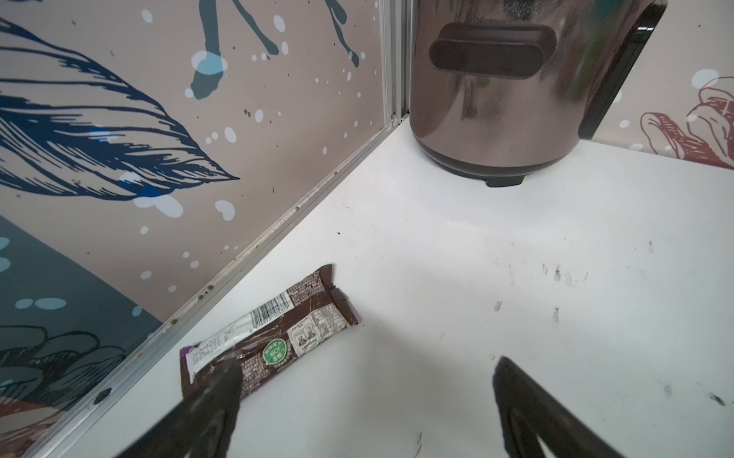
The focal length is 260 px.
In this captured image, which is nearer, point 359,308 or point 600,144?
point 359,308

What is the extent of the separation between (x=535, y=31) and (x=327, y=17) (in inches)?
9.40

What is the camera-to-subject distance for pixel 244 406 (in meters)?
0.173

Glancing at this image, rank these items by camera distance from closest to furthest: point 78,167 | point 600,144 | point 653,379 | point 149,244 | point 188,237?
point 653,379
point 78,167
point 149,244
point 188,237
point 600,144

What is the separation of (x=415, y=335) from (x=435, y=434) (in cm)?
5.6

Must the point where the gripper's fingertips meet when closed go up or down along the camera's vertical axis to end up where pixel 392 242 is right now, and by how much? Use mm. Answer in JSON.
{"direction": "up", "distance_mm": 33}

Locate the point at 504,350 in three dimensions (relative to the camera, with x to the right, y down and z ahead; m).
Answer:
(0.097, 0.083, 0.180)

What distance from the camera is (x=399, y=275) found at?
228 millimetres

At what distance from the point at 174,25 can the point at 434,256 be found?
27.8cm

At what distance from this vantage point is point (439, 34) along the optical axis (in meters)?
0.201

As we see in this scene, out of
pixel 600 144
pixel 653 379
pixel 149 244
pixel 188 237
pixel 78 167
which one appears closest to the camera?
pixel 653 379

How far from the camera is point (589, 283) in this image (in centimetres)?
20.6

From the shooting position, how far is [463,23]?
190 mm

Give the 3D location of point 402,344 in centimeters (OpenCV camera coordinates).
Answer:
(2.7, 8.3, 18.9)

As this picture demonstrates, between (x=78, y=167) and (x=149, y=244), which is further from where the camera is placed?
(x=149, y=244)

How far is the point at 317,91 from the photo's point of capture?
338mm

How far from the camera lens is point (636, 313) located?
0.187m

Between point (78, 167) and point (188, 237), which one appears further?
point (188, 237)

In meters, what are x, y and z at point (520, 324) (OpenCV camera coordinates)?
(0.115, 0.070, 0.191)

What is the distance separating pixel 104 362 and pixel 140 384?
9.2 centimetres

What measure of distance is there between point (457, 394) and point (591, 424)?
7.5 cm

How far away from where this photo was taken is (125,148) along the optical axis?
20.3 centimetres

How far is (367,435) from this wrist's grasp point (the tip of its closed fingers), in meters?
0.094

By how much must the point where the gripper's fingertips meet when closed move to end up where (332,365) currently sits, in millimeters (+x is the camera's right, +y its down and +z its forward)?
(-24, 45, 90)

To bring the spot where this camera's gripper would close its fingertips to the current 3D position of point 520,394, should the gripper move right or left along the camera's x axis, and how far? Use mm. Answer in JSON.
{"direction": "right", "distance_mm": 47}

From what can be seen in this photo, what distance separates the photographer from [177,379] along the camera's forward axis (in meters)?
0.186

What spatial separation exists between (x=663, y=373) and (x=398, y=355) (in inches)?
6.52
